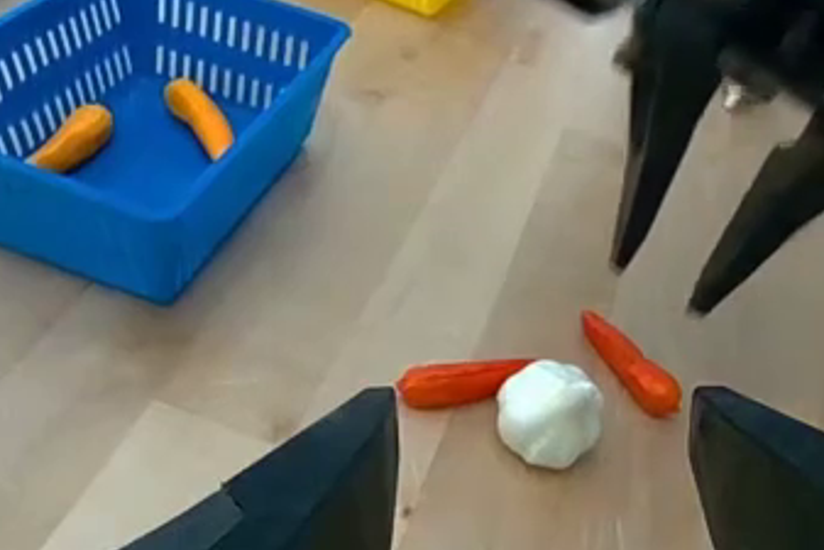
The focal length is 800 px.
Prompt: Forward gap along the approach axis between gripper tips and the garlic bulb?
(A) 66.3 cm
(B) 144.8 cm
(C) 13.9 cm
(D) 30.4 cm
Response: C

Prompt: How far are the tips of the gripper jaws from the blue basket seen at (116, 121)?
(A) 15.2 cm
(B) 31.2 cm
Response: B

